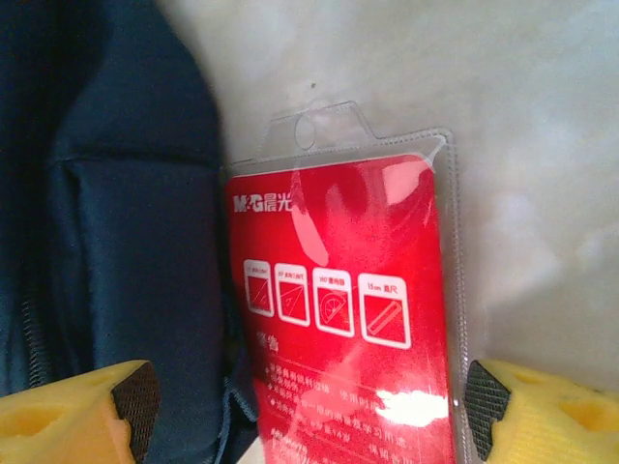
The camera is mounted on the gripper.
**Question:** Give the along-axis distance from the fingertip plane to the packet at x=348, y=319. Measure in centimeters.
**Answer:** The packet at x=348, y=319 is 1.7 cm ahead.

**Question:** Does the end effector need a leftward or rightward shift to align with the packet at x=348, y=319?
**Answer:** I'm going with right.

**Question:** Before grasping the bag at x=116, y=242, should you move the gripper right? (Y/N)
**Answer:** N

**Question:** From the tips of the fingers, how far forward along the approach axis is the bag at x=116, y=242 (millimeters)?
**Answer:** Approx. 21 mm.

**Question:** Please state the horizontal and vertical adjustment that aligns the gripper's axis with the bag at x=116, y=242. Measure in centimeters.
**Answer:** You'd move 5.2 cm left and 2.8 cm up.

